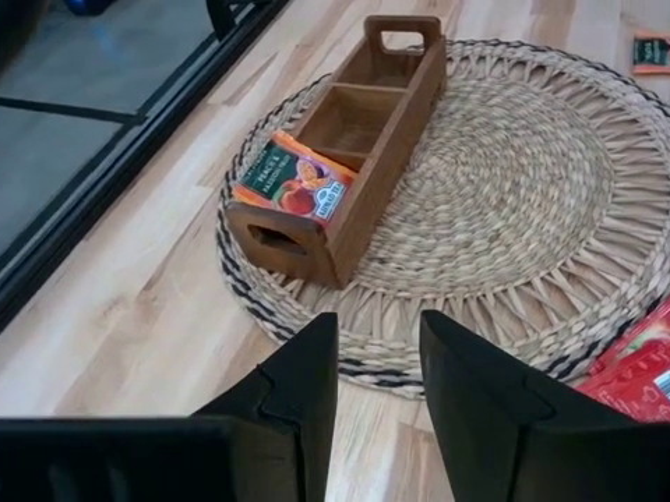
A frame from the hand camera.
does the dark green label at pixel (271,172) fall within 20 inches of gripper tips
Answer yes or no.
Yes
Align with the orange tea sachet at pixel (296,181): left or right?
Left.
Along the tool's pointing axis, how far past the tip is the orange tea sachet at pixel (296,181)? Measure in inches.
It's 8.3 inches.
